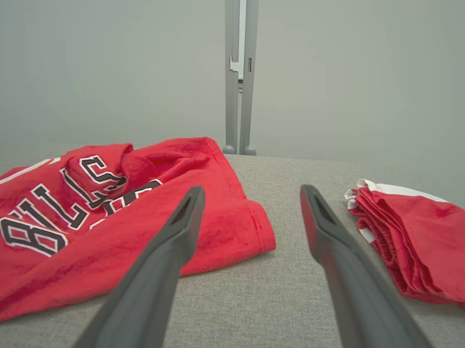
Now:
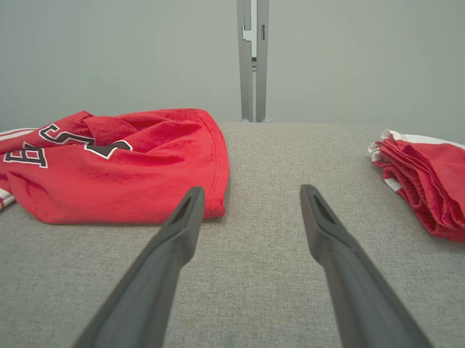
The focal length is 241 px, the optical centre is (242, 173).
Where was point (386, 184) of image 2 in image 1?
[361, 234]
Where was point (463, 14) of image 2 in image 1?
[438, 60]
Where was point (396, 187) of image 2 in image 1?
[370, 238]
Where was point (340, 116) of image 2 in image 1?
[321, 147]
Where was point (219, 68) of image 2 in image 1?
[205, 95]
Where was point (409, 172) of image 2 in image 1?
[382, 227]
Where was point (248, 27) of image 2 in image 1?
[235, 59]
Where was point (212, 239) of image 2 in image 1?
[179, 296]
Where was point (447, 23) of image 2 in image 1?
[423, 67]
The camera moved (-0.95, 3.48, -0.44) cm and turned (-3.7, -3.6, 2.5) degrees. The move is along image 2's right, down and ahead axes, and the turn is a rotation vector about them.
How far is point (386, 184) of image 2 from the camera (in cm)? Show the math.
Same point in image 1: (361, 234)
Lens distortion: small
Corrected for the turn = (361, 234) rotated by (3.7, 3.6, -2.5) degrees = (381, 214)
Disparity in y = 214 - 184 = 30 px
Pixels from centre = 214 - 173 = 41 px
Depth = (focal length × move down - pixels from centre × move ahead) / disparity = (241 × 3.48 - 41 × (-0.44)) / 30 = (838.68 - (-18.04)) / 30 = 856.72 / 30 = 28.6 cm
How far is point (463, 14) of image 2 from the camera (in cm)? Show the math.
Same point in image 1: (438, 60)
Lens distortion: too large to triangulate
Depth ≈ 56.1 cm
